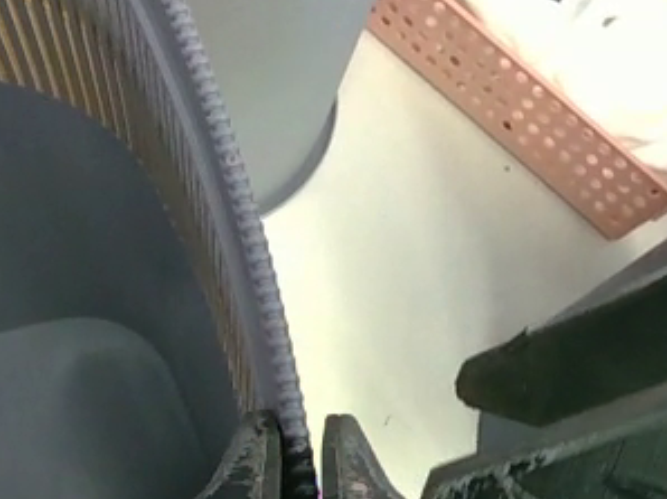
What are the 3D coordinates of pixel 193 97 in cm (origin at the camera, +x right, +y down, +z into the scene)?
(-2.5, -2.7, 15.6)

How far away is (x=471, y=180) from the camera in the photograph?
648 mm

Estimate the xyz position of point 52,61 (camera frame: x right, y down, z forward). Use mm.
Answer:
(-73, -48, 228)

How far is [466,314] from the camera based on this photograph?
0.60 meters

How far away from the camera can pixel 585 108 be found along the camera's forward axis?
0.63 meters

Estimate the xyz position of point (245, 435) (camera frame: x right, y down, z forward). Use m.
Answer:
(-0.013, 0.027, 0.126)

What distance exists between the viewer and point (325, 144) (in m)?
0.62

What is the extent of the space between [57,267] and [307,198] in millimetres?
314

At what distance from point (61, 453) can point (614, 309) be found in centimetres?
19.5

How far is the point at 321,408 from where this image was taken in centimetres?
53.9

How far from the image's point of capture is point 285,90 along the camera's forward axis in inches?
18.59

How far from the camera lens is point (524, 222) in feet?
2.13

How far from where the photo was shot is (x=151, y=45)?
16.9 centimetres

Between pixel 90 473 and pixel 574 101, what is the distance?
453 mm

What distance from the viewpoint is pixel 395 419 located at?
0.55m

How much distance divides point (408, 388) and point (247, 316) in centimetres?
43.3

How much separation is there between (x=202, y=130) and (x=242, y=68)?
287mm

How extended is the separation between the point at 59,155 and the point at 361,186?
0.37m
